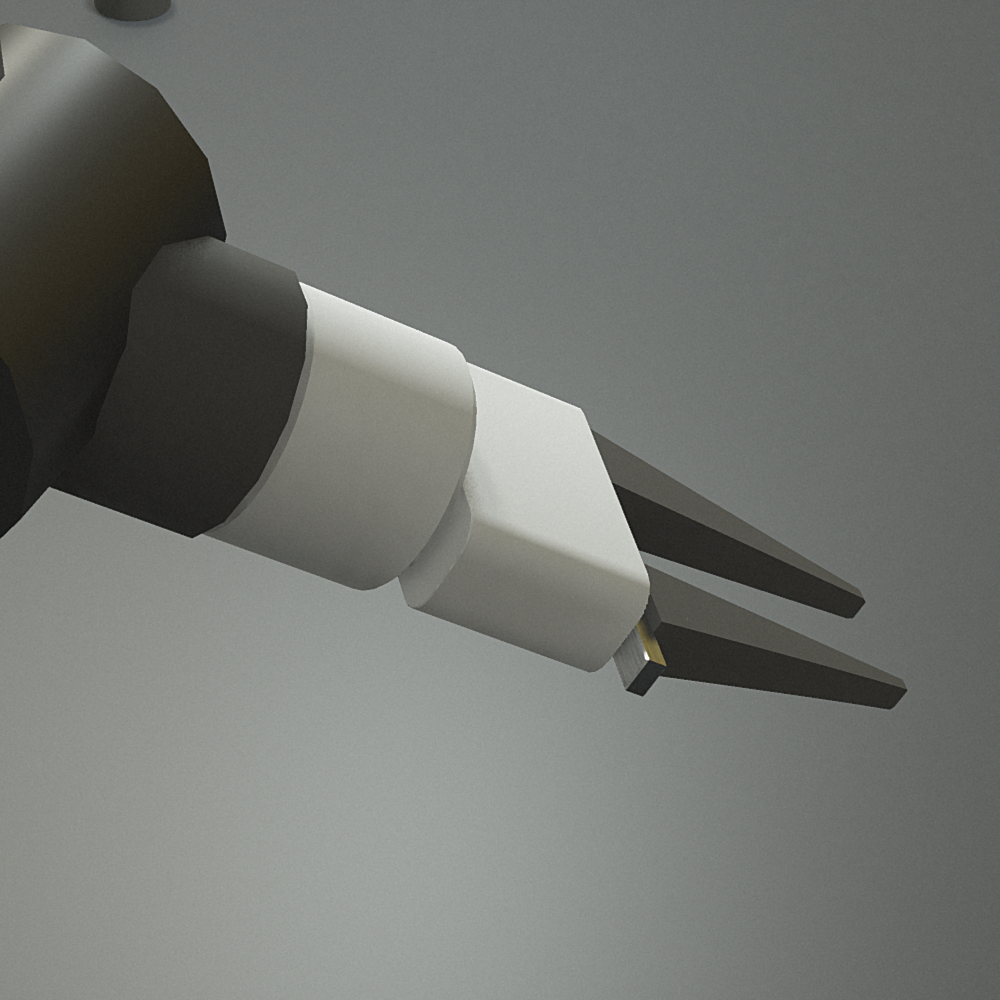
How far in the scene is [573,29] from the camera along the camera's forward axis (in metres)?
1.323

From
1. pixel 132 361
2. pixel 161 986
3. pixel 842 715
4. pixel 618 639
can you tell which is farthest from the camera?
pixel 842 715

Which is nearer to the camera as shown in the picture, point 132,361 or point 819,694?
point 132,361

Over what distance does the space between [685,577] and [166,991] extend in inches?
9.39

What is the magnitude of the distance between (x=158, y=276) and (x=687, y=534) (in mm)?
177

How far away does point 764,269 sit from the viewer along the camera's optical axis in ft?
3.870

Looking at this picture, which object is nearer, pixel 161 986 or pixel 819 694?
pixel 819 694

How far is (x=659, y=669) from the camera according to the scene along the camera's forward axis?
765mm

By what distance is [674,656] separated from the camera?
2.574ft

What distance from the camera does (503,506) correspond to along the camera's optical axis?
2.489 feet

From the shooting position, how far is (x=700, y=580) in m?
1.028

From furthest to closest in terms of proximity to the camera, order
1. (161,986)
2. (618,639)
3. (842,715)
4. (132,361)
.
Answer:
(842,715)
(161,986)
(618,639)
(132,361)

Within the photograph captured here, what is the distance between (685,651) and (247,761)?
20.6 cm

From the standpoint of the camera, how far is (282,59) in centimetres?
129.3

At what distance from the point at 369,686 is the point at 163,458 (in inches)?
10.52

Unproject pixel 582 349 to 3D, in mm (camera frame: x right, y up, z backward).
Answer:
(28, 52, -1133)

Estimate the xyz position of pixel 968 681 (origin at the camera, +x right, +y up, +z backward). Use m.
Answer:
(0.141, -0.054, -0.992)

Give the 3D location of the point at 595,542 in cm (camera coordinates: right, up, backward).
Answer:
(2.2, -1.0, -77.1)

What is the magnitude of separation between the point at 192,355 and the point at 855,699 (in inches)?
8.12

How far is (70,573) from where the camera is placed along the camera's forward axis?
40.11 inches

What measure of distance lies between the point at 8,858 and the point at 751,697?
0.225m

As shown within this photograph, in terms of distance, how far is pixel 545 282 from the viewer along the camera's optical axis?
1167 millimetres
